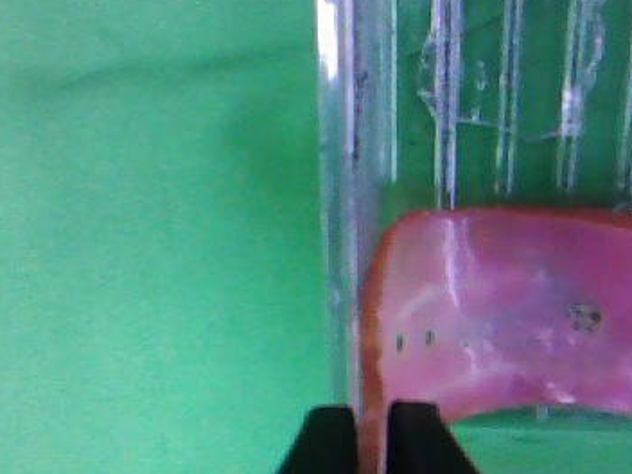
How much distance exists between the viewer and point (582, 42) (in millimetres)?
151

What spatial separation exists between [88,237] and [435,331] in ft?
0.23

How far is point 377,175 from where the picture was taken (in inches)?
6.43

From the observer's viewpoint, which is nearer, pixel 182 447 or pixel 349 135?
pixel 349 135

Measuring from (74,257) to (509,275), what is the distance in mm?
84

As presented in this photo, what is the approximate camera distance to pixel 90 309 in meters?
0.18

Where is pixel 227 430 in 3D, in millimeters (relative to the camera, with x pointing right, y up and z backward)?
(-19, -41, -188)

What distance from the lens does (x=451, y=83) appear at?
0.511 ft

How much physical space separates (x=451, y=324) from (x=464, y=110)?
39mm

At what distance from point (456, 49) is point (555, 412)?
76 millimetres

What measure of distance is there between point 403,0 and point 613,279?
0.203 feet

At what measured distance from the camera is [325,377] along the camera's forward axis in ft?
0.59

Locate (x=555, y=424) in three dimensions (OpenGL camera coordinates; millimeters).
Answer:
(49, -38, -179)

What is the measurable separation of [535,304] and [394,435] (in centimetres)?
6.6

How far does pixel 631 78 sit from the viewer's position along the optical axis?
0.15 metres

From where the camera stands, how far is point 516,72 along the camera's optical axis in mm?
154

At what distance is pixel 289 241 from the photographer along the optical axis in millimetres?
170

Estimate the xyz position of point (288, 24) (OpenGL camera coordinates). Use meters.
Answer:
(-0.005, 0.037, -0.155)

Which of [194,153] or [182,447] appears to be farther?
[182,447]

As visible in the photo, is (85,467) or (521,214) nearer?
(521,214)

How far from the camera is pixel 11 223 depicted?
0.17 m
